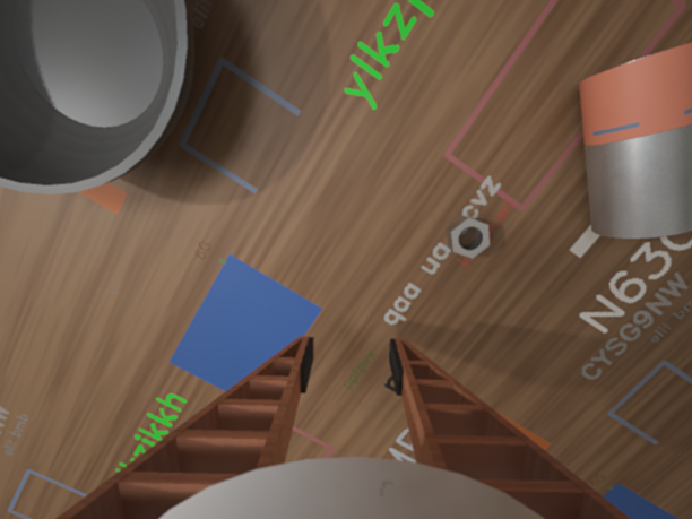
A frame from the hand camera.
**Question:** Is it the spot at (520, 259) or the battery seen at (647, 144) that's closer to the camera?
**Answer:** the battery seen at (647, 144)

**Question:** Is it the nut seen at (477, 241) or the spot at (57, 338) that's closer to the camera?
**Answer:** the nut seen at (477, 241)

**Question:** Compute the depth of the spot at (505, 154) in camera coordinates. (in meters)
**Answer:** 0.133 m

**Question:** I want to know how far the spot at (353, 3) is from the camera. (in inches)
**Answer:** 4.7 in

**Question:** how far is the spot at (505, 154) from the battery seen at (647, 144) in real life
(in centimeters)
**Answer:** 4.5 cm

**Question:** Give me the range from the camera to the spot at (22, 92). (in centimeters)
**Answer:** 12.5 cm

